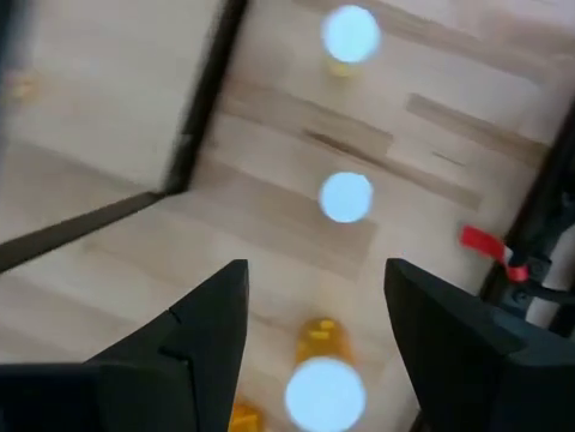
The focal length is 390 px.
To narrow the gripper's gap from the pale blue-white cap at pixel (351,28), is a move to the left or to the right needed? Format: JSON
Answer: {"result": "right"}
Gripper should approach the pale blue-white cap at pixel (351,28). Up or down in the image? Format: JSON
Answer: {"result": "up"}
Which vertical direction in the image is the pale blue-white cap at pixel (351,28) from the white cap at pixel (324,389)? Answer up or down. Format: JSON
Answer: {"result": "up"}
